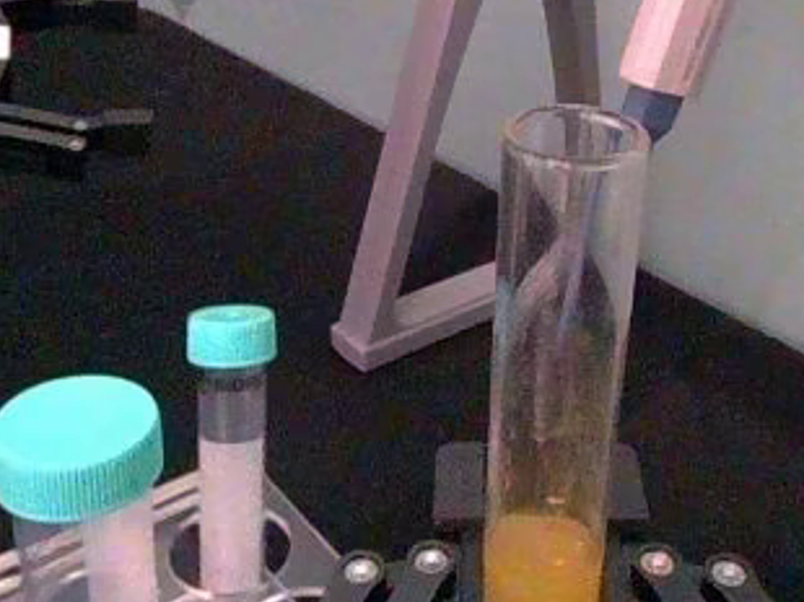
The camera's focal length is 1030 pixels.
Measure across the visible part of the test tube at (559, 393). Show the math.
True span: about 1.5 cm
Edges: (492, 389), (619, 398)
Span in the image = sqrt((619 - 492)^2 + (398 - 389)^2) = 127 px
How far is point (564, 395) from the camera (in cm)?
12.0
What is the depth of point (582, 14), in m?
0.46
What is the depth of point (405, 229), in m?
0.43
